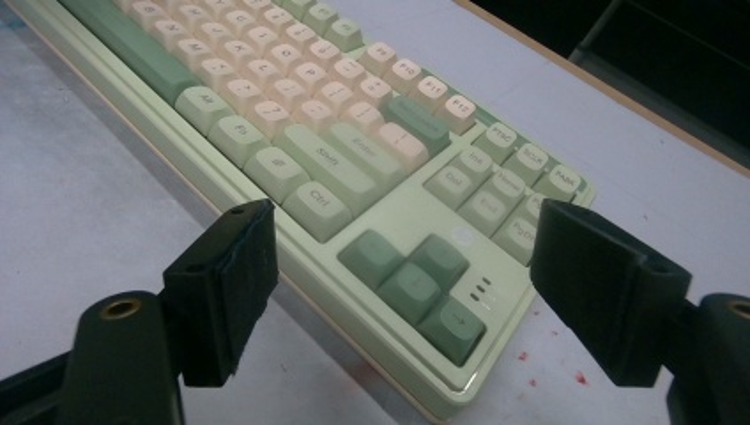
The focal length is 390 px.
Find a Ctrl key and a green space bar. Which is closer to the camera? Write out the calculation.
Ctrl key: at (313, 206), depth ≈ 14.6 cm
Green space bar: at (138, 50), depth ≈ 17.6 cm
Compare the depths: 14.6 < 17.6
Closer to the camera: Ctrl key
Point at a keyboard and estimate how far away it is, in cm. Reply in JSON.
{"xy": [280, 105], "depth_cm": 18.3}
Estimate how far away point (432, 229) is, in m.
0.162
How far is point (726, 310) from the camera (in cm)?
6.2
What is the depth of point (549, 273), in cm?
9.3
